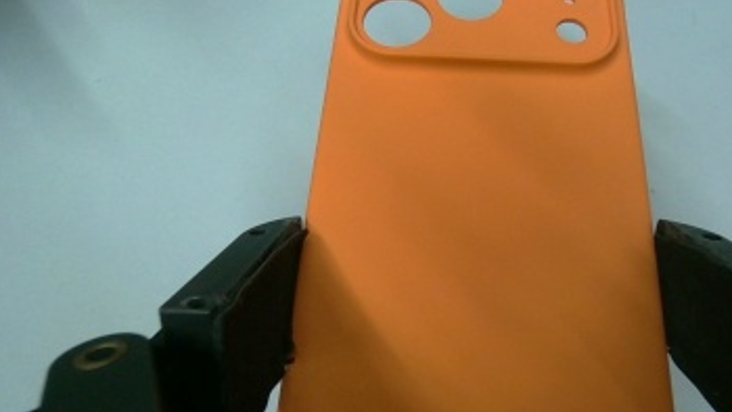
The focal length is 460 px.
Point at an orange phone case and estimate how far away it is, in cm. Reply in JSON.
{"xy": [482, 333], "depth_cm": 7.9}
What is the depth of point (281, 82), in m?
0.192
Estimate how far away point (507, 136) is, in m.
0.091
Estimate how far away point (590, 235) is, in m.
0.085
